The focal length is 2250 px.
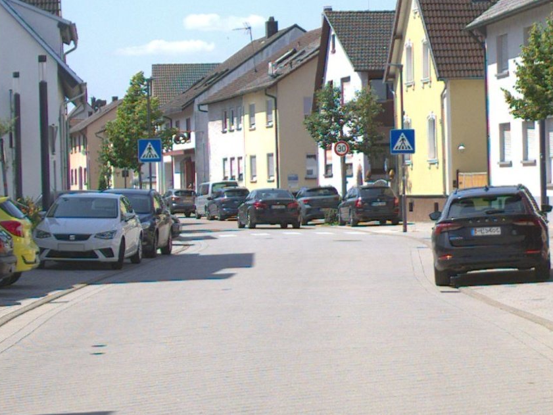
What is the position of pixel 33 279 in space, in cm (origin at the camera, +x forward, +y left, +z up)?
(3732, 401, -119)

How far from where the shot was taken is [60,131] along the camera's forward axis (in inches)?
2597

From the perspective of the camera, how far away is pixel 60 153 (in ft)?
216

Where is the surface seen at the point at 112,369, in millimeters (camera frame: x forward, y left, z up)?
(19838, 1439, -1417)

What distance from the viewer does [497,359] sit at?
19790mm

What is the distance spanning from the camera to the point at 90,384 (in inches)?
725

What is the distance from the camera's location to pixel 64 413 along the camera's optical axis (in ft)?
52.8

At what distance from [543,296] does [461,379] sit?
12659mm

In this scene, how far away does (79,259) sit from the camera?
43232 mm

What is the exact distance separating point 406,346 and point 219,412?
6.08 meters

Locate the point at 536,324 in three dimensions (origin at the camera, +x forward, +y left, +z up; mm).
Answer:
(25018, -2899, -1293)

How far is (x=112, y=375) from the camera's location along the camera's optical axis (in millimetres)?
18983

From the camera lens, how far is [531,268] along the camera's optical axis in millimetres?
33587

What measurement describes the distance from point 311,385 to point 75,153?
48839mm

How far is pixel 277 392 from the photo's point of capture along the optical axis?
56.0 ft
